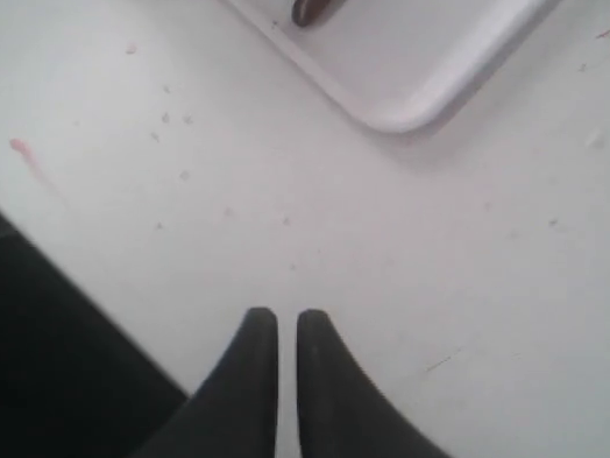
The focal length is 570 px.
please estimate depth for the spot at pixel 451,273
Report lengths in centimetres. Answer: 31.6
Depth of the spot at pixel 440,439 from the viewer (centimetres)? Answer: 30.0
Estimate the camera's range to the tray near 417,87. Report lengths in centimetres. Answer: 33.3
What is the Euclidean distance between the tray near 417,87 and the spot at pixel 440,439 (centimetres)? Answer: 19.2
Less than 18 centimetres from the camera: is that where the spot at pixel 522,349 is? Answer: No
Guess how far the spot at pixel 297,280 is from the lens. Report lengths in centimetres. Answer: 31.4
